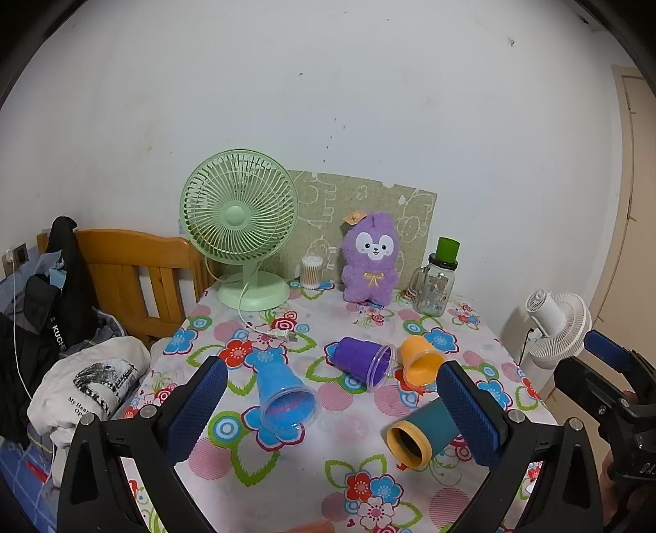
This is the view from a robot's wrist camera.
Between the purple cup and the purple plush toy, which one has the shorter length in reality?
A. the purple plush toy B. the purple cup
=> B
Right or left? Which way must the green cap at [447, 251] be moved for it to appear horizontally centred in the photo?
A. left B. right
=> A
Direction in the image for moving the purple cup to the cotton swab jar? Select up or down.
A. down B. up
=> B
Horizontally, relative to the green cap at [447, 251], is the cotton swab jar left or right in the picture?
A. right B. left
=> B
Hey, the place where the green fan at [242, 230] is: how would the green cap at [447, 251] have to move to get there, in the camera's left/right, up/down and forward/back?
A. 16 in left / 1 in up / 5 in back B. 16 in right / 1 in up / 5 in back
=> A
Which way must the purple cup move to reach the green fan, left or right?
A. left B. right
=> A
In screen terms, is the purple cup up or down from the purple plush toy?
A. down B. up
=> A
What depth direction, closer to the camera or farther from it, takes the purple plush toy to the purple cup?
A. closer B. farther
=> A
